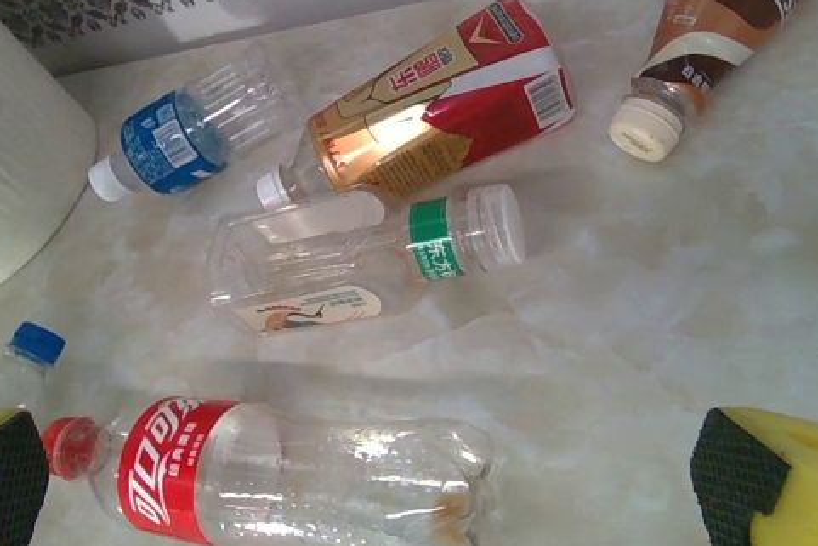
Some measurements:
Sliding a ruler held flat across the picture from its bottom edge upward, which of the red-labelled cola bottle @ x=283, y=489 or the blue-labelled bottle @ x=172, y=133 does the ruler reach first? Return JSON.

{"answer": "the red-labelled cola bottle"}

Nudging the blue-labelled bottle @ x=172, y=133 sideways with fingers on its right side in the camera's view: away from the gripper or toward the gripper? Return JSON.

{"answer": "away from the gripper"}

